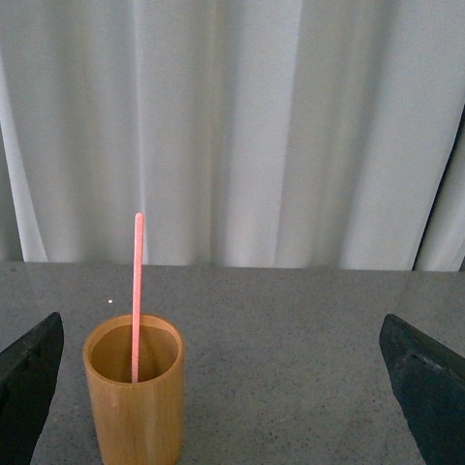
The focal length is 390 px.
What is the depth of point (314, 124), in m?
0.516
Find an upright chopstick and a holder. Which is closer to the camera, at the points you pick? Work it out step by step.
Upright chopstick: pixel (139, 281), depth ≈ 33.6 cm
Holder: pixel (136, 408), depth ≈ 29.0 cm
Depths: 29.0 < 33.6
Answer: holder
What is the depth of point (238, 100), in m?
0.521
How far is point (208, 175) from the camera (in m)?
0.593
